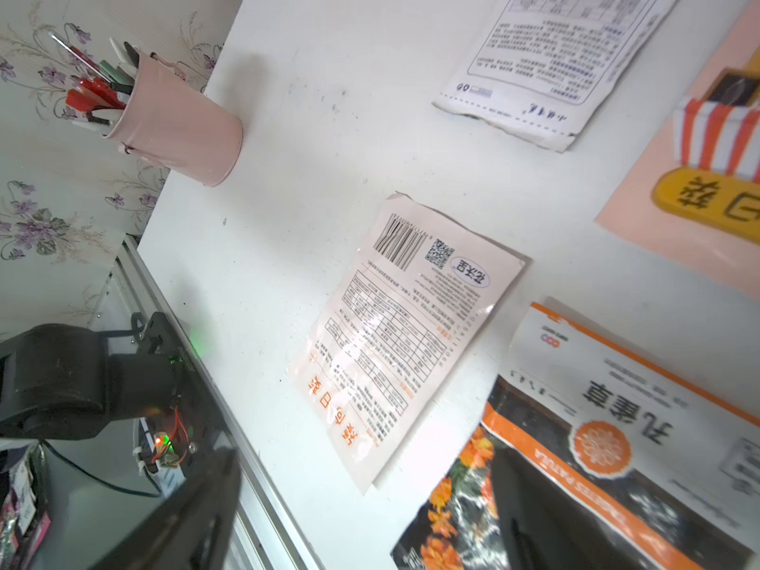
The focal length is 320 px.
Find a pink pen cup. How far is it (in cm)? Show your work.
Position in the image: (174, 127)
Endpoints: (162, 165), (195, 90)
Size in pixels = √((195 − 162)² + (165 − 90)²) = 82 px
Real size ≈ 8.4 cm
Depth = focal length × real size ÷ size in pixels = 320 × 8.4 ÷ 82 = 32.8 cm
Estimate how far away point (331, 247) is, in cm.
27.8
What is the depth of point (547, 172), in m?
0.191
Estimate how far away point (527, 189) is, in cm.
19.6
